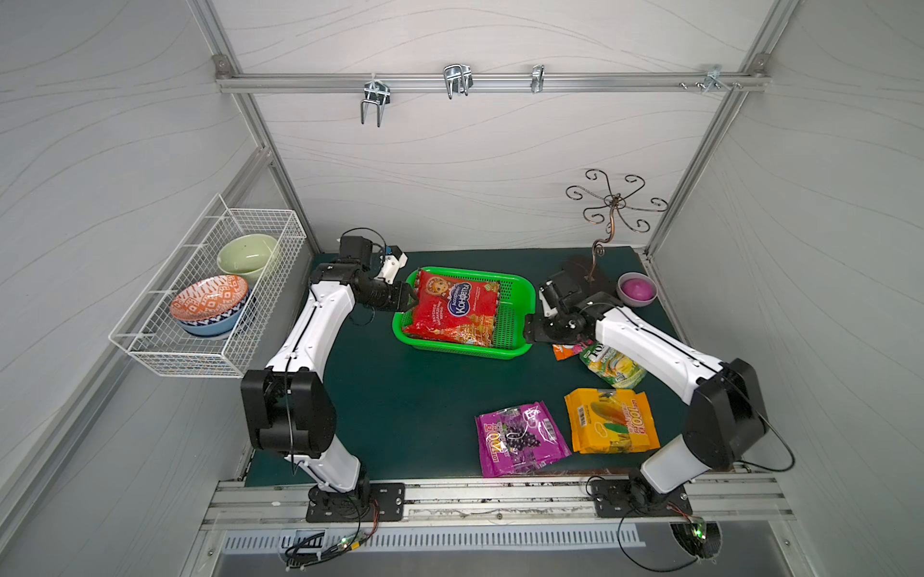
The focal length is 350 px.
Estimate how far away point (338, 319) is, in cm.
56.3
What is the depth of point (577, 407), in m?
0.834
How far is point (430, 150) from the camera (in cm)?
98.5
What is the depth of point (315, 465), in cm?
52.6
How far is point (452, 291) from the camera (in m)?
0.992
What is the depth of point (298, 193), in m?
1.085
